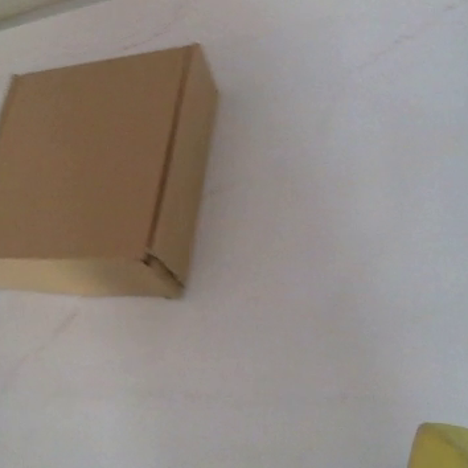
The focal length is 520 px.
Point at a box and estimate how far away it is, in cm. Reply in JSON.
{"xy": [83, 205], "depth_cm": 31.7}
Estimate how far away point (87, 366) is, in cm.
33.0
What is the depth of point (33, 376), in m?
0.343
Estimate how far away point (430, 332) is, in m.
0.261
